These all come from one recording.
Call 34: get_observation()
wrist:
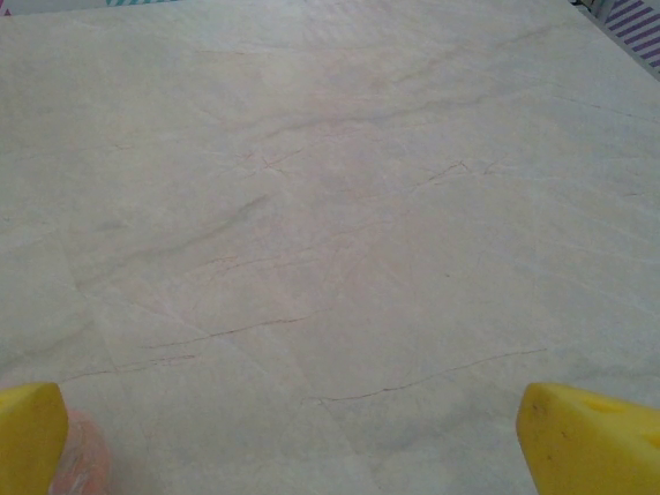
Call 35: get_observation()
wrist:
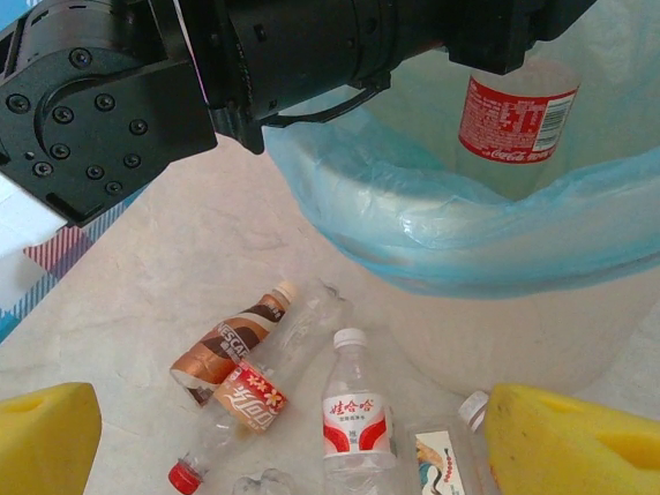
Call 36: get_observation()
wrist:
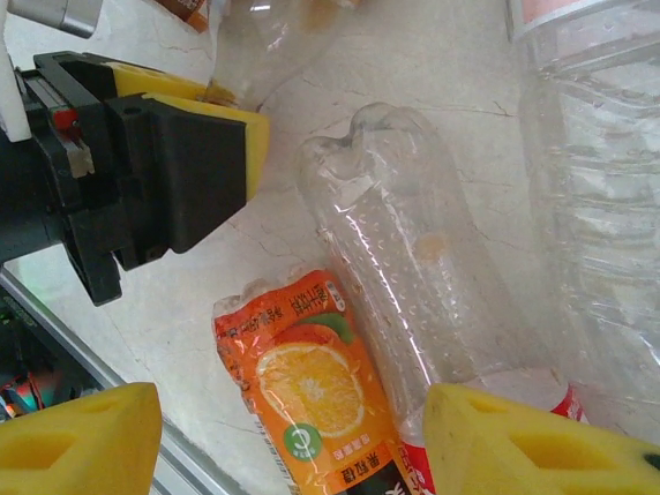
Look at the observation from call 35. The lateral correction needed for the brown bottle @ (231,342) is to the left.
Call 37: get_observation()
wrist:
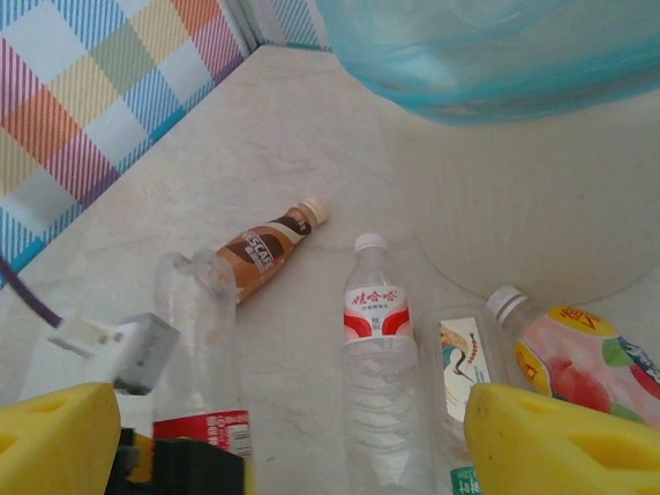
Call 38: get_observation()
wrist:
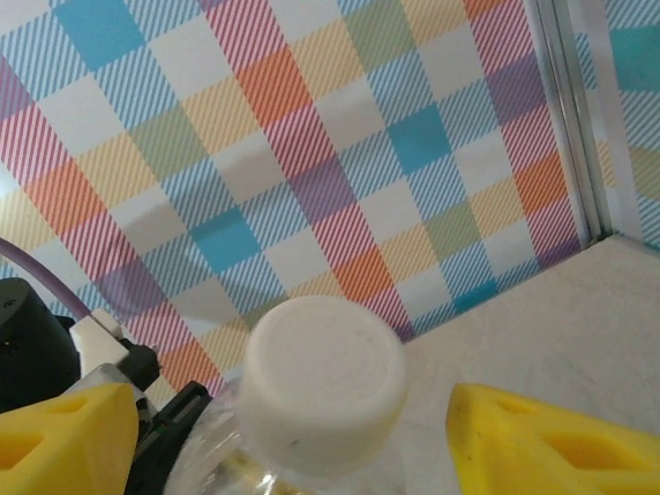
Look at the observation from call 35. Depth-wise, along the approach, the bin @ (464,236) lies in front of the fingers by 4 inches.
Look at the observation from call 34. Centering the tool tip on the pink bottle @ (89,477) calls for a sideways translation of 2 inches to the left.
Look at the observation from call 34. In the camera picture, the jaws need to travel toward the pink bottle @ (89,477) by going down.
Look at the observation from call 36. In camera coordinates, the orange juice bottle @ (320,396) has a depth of 7 inches.
